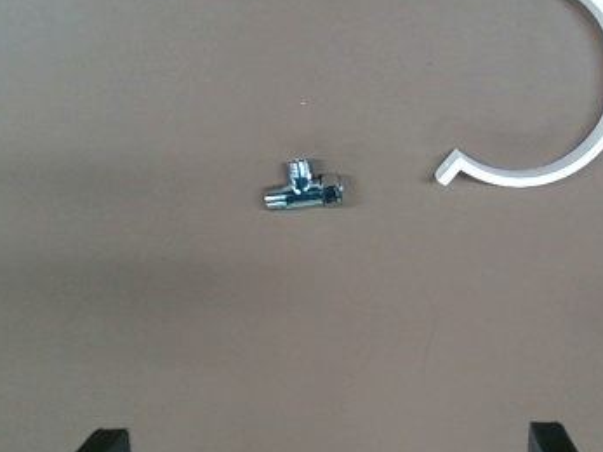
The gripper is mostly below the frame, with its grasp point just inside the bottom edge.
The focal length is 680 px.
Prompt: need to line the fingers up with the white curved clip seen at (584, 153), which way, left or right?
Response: My answer: right.

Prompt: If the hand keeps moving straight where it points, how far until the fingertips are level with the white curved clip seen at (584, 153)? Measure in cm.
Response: 34.5 cm.

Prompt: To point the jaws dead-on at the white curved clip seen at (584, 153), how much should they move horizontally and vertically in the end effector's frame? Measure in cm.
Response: Go 16.6 cm right and 5.7 cm up.

